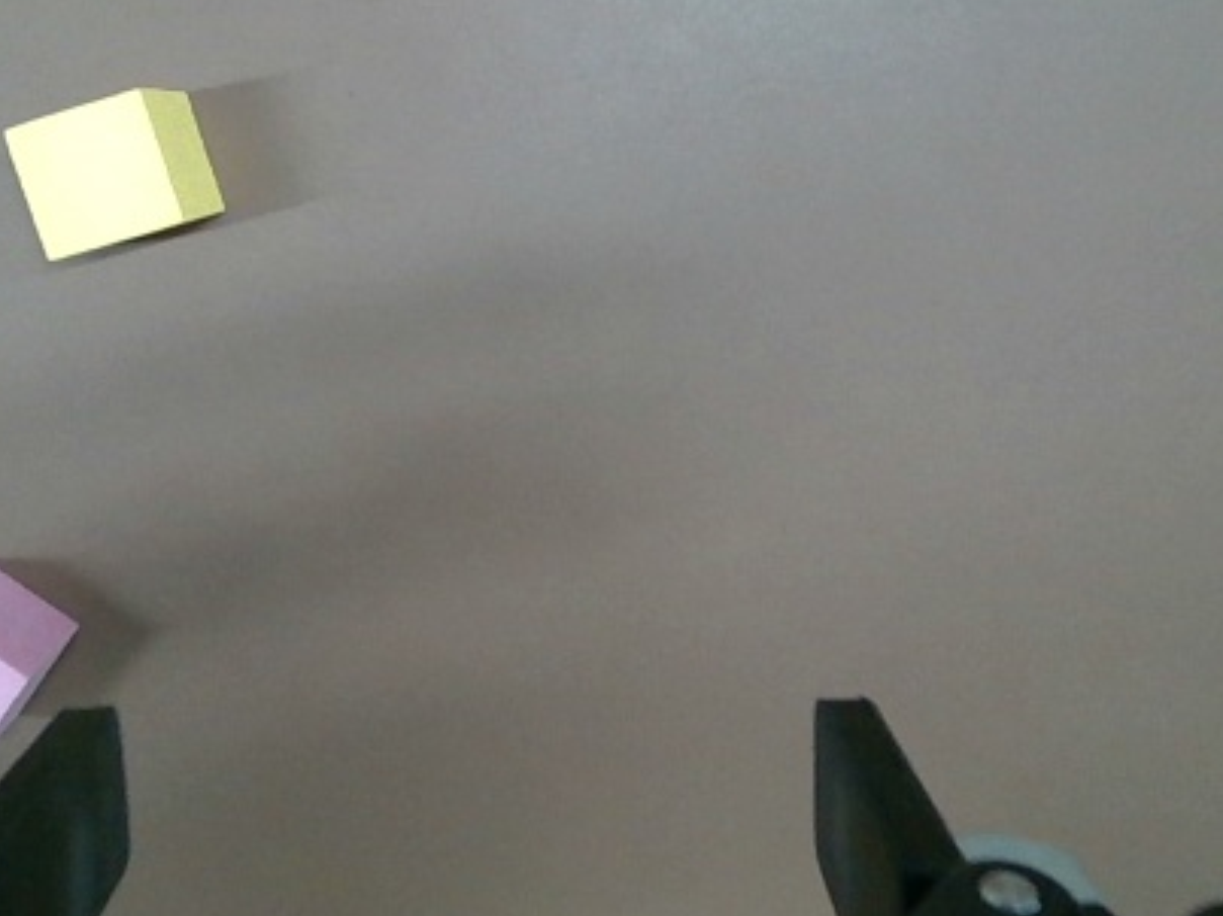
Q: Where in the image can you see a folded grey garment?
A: I can't spot any folded grey garment.
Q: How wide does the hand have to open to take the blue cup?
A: This image doesn't seem to have a blue cup in it.
